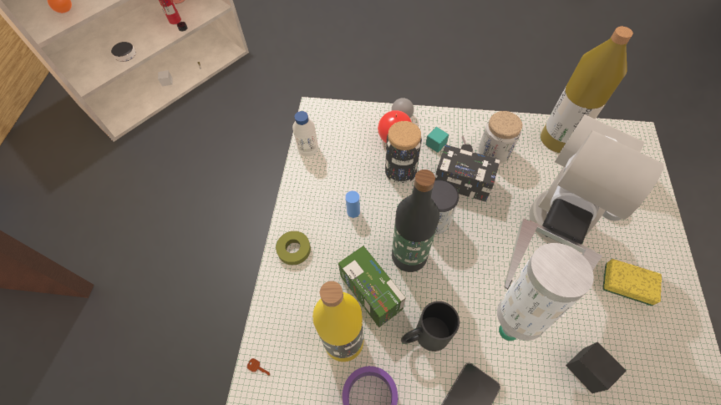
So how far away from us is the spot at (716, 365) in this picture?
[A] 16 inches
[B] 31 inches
B
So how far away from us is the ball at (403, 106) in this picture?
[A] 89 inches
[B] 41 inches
B
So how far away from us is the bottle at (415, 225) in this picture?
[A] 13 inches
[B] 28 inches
B
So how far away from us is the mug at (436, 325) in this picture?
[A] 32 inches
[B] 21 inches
A
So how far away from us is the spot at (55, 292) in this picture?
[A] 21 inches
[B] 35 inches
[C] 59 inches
C
